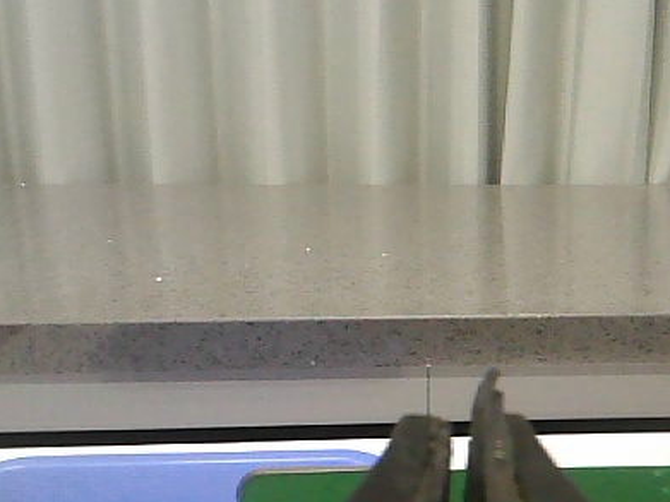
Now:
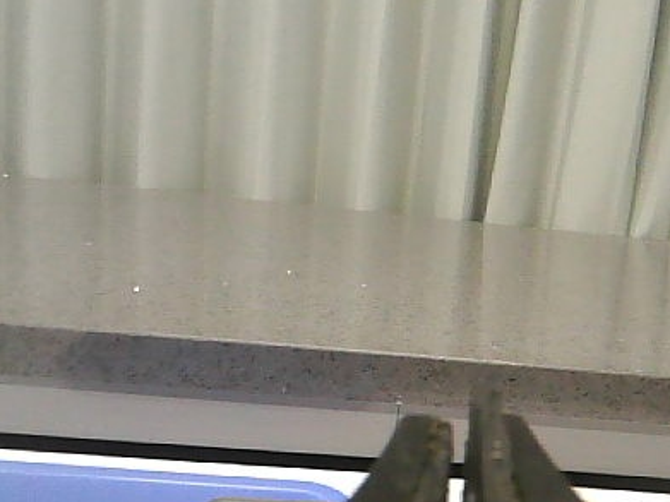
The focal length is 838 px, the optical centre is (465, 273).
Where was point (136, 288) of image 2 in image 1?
[158, 278]
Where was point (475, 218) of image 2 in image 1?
[491, 181]
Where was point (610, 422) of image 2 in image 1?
[643, 364]
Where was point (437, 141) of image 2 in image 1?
[445, 107]
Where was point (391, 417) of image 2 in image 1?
[422, 380]
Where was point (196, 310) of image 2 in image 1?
[218, 293]
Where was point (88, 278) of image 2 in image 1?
[110, 273]
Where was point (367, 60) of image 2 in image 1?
[366, 32]
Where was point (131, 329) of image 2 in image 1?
[155, 317]
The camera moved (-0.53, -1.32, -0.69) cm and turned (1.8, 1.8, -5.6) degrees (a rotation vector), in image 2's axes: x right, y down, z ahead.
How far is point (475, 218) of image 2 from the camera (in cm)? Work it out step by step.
Match in image 1: (491, 181)
Lens distortion: small
With the camera's turn undone = (491, 181) rotated by (-1.8, -1.8, 5.6) degrees = (472, 209)
Disparity in y = 209 - 218 = -9 px, too small to triangulate
Depth by eye ≈ 124.7 cm
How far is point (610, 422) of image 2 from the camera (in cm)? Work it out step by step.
Match in image 1: (643, 364)
Lens distortion: small
With the camera's turn undone = (643, 364) rotated by (-1.8, -1.8, 5.6) degrees = (605, 406)
Disparity in y = 406 - 422 = -16 px
Pixels from centre = 406 - 273 = 133 px
Depth = (focal length · move down - pixels from centre · move ahead) / disparity = (838 · (-1.32) - 133 · (-0.69)) / (-16) = (-1106.16 - (-91.77)) / (-16) = -1014.39 / (-16) = 63.4 cm
